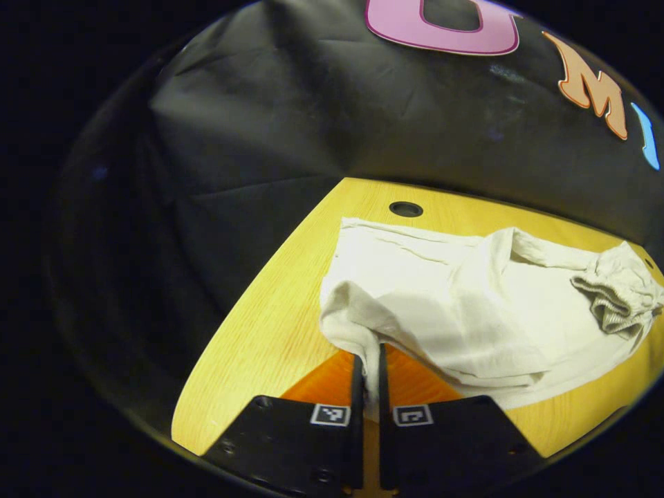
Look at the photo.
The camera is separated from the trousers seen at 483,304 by 140 mm.
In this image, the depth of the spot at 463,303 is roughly 151 mm.
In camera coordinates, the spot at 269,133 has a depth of 340 mm.
